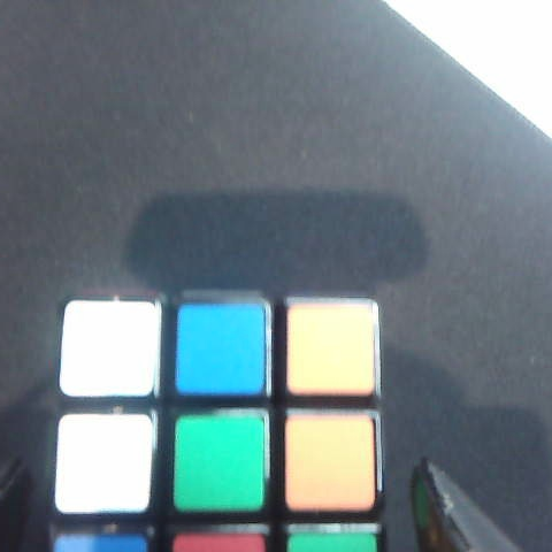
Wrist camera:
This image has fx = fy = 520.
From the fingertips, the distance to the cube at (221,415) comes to 1.5 centimetres.
